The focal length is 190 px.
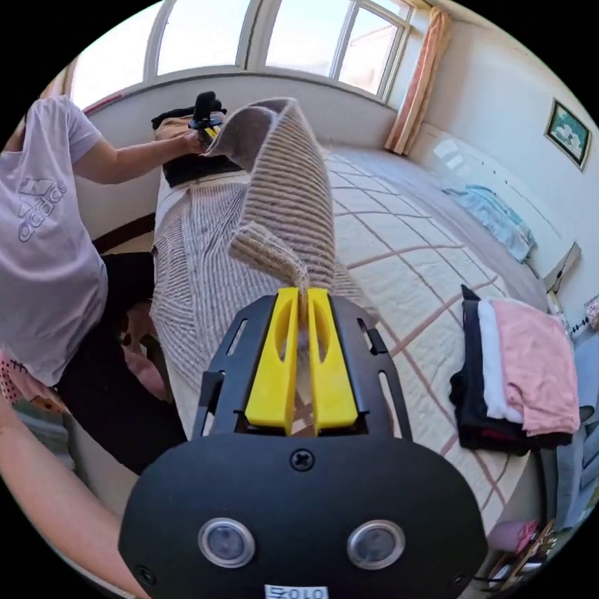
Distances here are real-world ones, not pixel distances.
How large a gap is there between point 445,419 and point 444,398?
39 millimetres

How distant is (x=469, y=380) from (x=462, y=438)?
10.0cm

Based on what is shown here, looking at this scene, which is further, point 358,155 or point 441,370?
point 358,155

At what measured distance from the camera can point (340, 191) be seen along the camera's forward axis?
654 mm

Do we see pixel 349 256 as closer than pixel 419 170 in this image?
Yes

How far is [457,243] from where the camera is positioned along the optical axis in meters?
0.613

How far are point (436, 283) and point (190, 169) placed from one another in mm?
887

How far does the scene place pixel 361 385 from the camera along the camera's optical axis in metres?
0.065

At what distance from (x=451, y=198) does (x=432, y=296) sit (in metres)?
1.367

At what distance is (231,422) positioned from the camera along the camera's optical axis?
55mm

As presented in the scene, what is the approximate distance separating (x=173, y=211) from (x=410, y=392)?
0.705 metres

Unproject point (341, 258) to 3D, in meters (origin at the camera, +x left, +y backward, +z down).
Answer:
(-0.091, -0.412, -0.089)

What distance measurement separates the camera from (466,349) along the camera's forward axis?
299mm

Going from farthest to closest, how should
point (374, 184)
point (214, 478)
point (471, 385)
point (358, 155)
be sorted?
point (358, 155) → point (374, 184) → point (471, 385) → point (214, 478)

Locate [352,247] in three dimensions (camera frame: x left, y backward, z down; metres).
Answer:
(-0.126, -0.446, -0.127)

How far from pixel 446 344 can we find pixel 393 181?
39.19 inches

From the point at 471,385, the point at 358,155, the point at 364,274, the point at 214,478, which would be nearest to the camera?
the point at 214,478

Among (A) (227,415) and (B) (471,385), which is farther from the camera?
(B) (471,385)

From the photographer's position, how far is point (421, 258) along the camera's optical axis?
0.476 meters

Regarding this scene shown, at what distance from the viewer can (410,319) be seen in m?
0.338

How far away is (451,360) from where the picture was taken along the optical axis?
29.2cm

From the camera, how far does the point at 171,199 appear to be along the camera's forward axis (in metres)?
0.535

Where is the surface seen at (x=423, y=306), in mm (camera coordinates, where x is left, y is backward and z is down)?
(-268, -365, 11)
